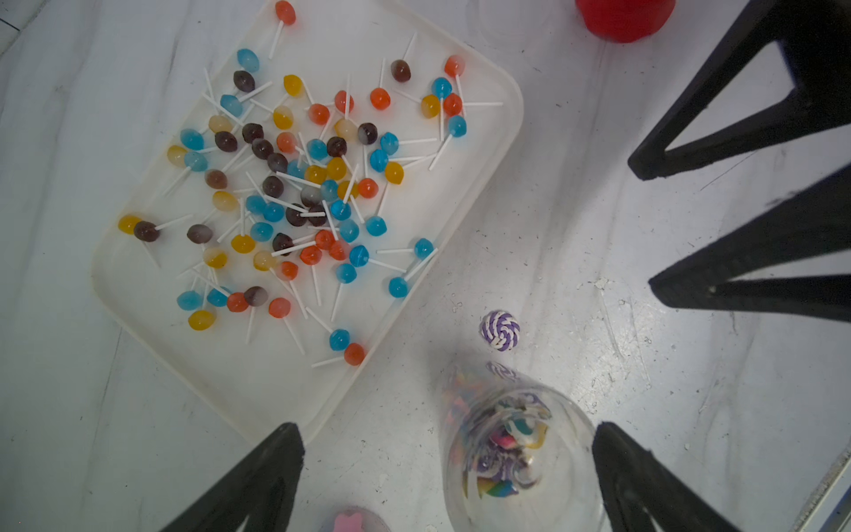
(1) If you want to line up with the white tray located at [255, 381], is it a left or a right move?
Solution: left
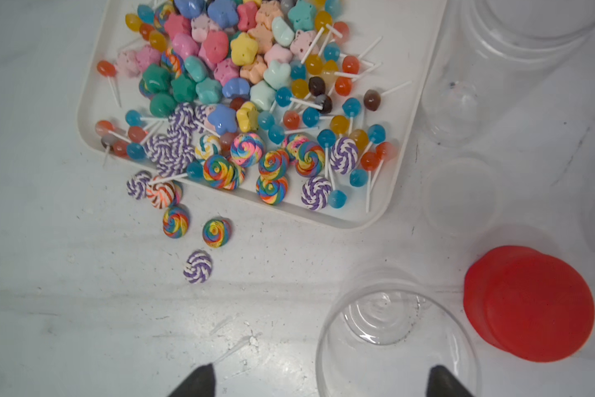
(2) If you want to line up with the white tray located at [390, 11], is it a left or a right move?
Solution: right
